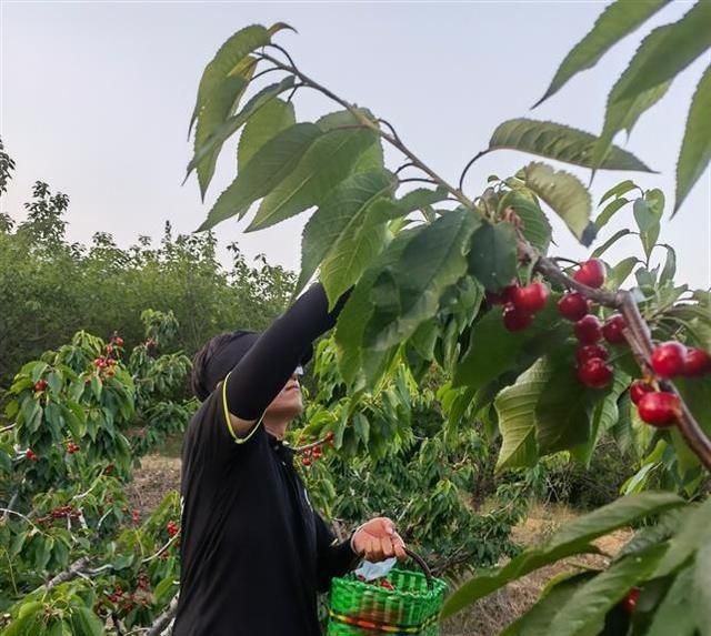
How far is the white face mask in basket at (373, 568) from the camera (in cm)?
210.5
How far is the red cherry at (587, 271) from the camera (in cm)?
69.7
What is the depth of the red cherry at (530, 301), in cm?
66.5
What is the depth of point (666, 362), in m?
0.55
